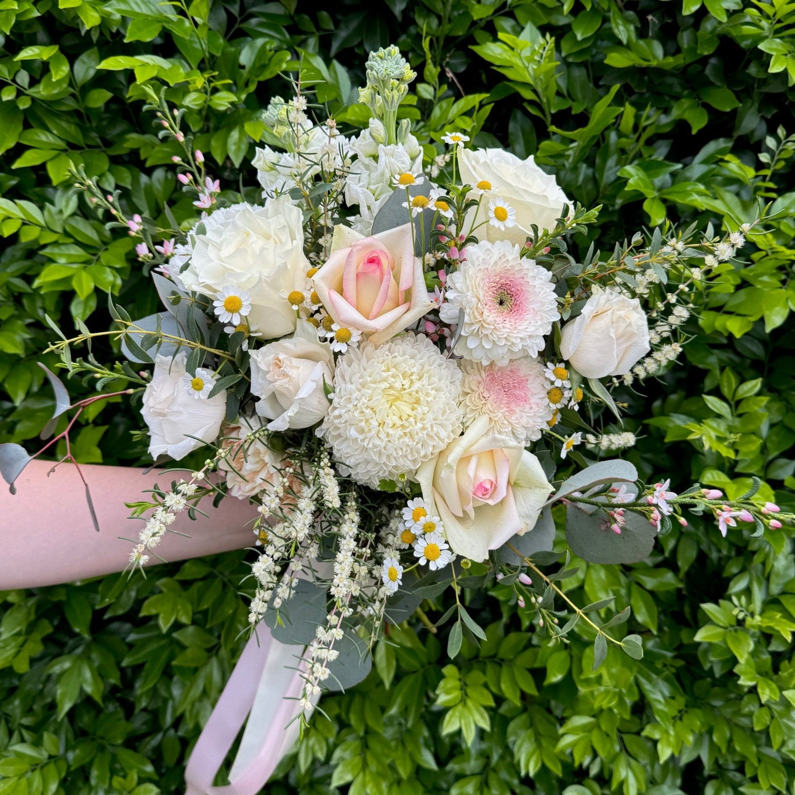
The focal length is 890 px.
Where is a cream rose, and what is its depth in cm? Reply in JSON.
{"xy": [483, 490], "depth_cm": 49.5}
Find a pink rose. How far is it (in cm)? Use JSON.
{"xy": [373, 282], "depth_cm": 49.5}
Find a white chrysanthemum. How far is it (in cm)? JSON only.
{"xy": [391, 409], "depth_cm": 49.2}
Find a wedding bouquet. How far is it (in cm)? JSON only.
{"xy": [400, 375], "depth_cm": 49.5}
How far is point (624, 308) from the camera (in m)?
0.513
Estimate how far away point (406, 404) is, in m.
0.493
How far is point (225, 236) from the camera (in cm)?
50.4
